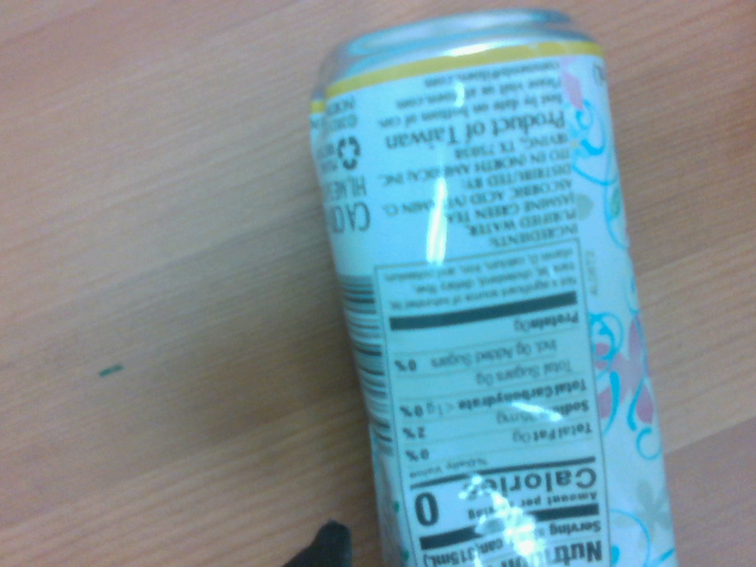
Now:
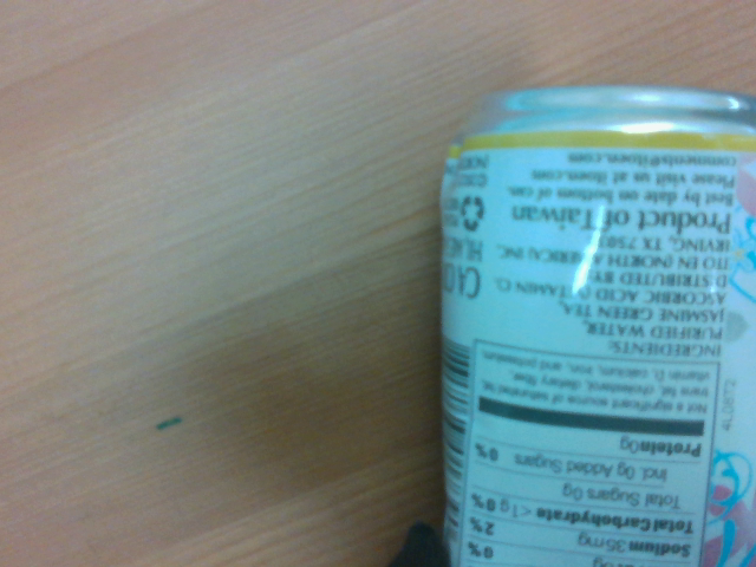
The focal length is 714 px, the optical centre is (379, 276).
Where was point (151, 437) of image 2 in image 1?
[94, 383]
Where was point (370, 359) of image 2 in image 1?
[299, 311]
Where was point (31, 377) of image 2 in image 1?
out of view
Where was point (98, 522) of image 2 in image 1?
[44, 463]
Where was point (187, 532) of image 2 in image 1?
[127, 472]
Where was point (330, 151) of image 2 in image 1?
[261, 119]
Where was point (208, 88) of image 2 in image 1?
[149, 60]
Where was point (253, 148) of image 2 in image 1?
[190, 115]
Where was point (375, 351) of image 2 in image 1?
[303, 304]
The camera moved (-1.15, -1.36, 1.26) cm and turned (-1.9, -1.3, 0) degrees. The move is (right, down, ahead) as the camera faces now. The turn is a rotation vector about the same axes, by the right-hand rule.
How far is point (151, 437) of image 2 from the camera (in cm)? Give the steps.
Match in image 1: (94, 383)
Lens distortion: small
Without the rotation = (94, 383) rotated by (1.9, 1.3, 0) degrees = (114, 358)
Parallax in y = 358 - 437 = -79 px
Pixels from centre = 358 - 276 = 82 px
Depth = (focal length · move down - pixels from centre · move ahead) / parallax = (714 · (-1.36) - 82 · 1.26) / (-79) = (-971.04 - 103.32) / (-79) = -1074.36 / (-79) = 13.6 cm
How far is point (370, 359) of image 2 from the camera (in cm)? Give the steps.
Match in image 1: (299, 311)
Lens distortion: small
Without the rotation = (299, 311) rotated by (1.9, 1.3, 0) degrees = (315, 287)
Parallax in y = 287 - 359 = -72 px
Pixels from centre = 287 - 276 = 11 px
Depth = (focal length · move down - pixels from centre · move ahead) / parallax = (714 · (-1.36) - 11 · 1.26) / (-72) = (-971.04 - 13.86) / (-72) = -984.9 / (-72) = 13.7 cm
